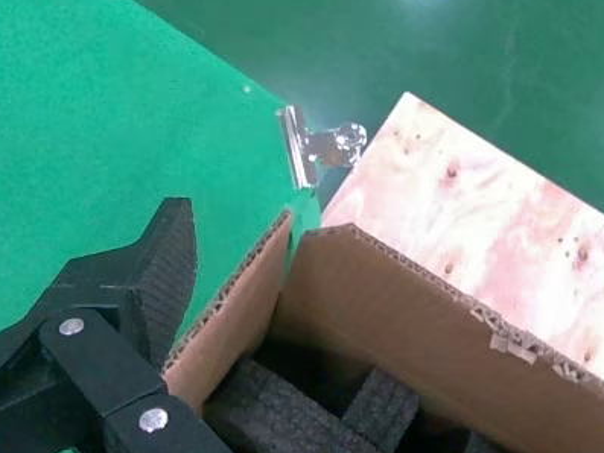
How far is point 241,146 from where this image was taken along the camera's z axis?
0.533m

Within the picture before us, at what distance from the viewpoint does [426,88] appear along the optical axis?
562 mm

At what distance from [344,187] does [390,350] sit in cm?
16.4

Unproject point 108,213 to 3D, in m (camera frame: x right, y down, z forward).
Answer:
(-0.142, -0.011, 0.511)

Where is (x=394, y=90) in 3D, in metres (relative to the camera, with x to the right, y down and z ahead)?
(0.080, -0.117, 0.559)

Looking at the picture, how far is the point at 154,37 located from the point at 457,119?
26.3 centimetres

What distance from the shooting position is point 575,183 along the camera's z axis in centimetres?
54.6

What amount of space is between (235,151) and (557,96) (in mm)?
289

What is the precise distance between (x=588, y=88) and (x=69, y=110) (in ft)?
1.452

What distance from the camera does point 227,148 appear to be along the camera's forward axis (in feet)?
1.746

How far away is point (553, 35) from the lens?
586 mm

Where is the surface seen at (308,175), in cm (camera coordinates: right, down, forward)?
(0.6, -4.1, 53.1)

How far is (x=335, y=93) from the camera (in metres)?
0.555

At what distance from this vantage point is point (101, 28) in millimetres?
554

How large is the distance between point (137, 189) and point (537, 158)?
32.8cm

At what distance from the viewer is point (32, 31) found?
0.550 metres

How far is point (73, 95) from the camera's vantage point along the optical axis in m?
0.536

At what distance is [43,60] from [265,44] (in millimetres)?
177
